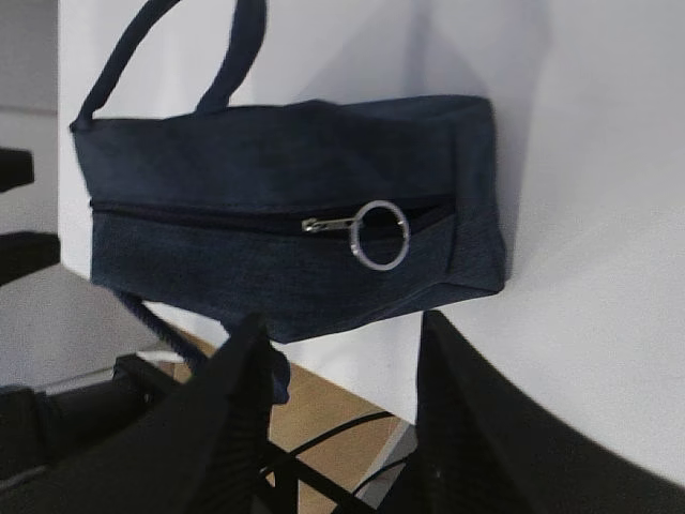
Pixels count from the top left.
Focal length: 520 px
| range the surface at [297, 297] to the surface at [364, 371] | 228mm |
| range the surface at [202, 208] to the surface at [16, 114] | 848mm |
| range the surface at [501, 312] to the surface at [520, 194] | 83mm |
